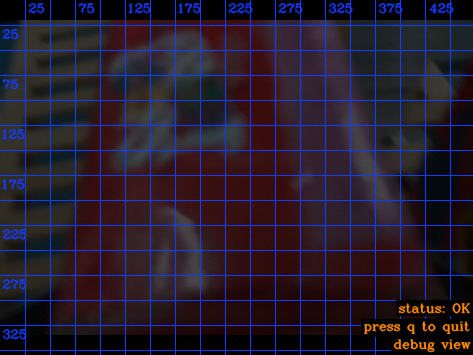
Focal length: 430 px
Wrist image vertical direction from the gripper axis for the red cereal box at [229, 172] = up
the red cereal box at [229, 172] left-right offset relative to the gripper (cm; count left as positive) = +1.0
